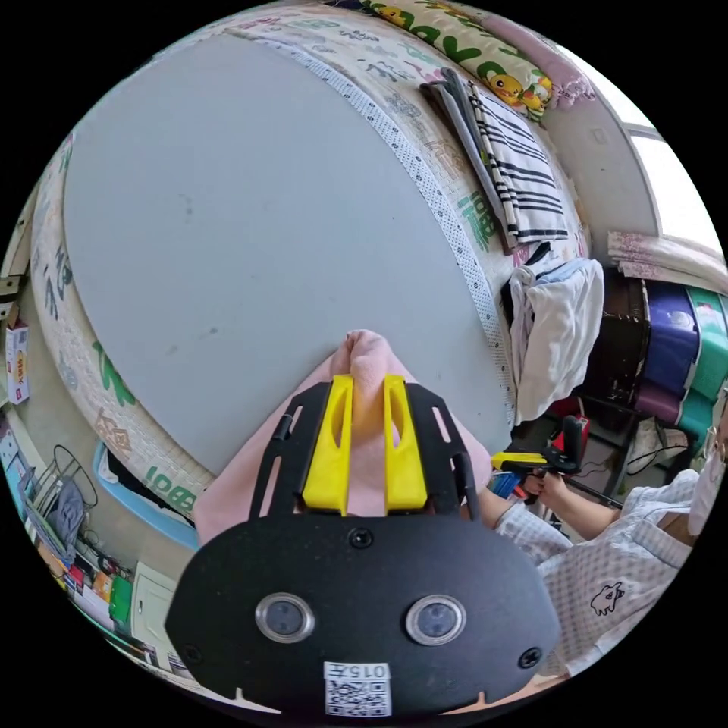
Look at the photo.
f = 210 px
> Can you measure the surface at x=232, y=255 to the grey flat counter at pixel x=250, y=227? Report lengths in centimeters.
3.5
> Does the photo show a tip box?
no
